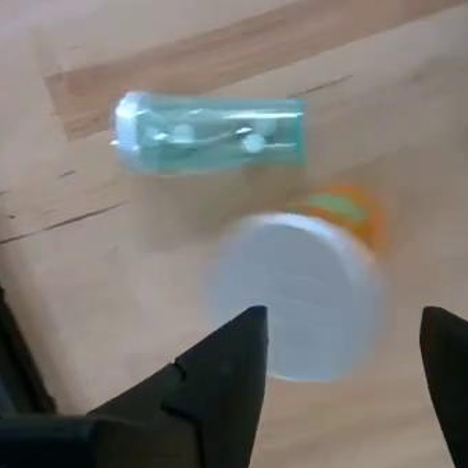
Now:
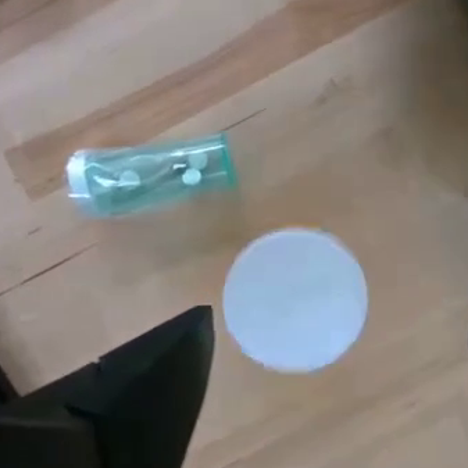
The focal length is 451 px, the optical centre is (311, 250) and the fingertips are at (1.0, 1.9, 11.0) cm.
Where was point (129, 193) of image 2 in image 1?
[183, 152]
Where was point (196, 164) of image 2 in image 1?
[262, 130]
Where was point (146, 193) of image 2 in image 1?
[200, 154]
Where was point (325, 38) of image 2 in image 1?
[434, 5]
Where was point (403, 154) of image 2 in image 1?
out of view
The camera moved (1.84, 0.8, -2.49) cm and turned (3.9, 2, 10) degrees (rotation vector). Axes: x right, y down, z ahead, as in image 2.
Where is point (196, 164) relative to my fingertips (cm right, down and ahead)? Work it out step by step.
In image 1: (262, 130)
Lens distortion: small
Without the rotation = (262, 130) rotated by (-3.9, -2, -10) degrees = (230, 173)
Disparity in x = 230 - 196 = 34 px
Pixels from centre = 230 - 311 = -81 px
Depth = (focal length × move right - pixels from centre × move ahead) / disparity = (451 × 1.84 - (-81) × (-2.49)) / 34 = (829.84 - 201.69) / 34 = 628.15 / 34 = 18.5 cm
Right of the camera = (x - centre x) × depth / focal length = (196 - 311) × 18.5 / 451 = -4.7 cm
Down from the camera = (y - centre y) × depth / focal length = (164 - 250) × 18.5 / 451 = -3.5 cm
From the fingertips = (right, down, depth) - fingertips = (-4.7, -3.5, 18.5) - (1.0, 1.9, 11.0) = (-5.7, -5.4, 7.5) cm
Is that point where the fingertips would close? no
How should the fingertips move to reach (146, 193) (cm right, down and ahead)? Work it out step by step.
In image 1: (200, 154)
Lens distortion: small
Without the rotation = (200, 154) rotated by (-3.9, -2, -10) degrees = (172, 207)
Disparity in x = 172 - 146 = 26 px
Pixels from centre = 172 - 311 = -139 px
Depth = (focal length × move right - pixels from centre × move ahead) / disparity = (451 × 1.84 - (-139) × (-2.49)) / 26 = (829.84 - 346.11) / 26 = 483.73 / 26 = 18.6 cm
Right of the camera = (x - centre x) × depth / focal length = (146 - 311) × 18.6 / 451 = -6.8 cm
Down from the camera = (y - centre y) × depth / focal length = (193 - 250) × 18.6 / 451 = -2.4 cm
From the fingertips = (right, down, depth) - fingertips = (-6.8, -2.4, 18.6) - (1.0, 1.9, 11.0) = (-7.8, -4.3, 7.6) cm
Is that point where the fingertips would close? no
